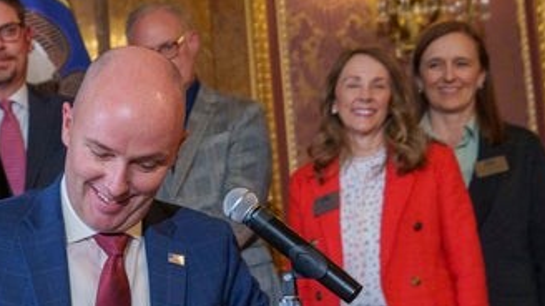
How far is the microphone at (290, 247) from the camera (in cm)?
231.6
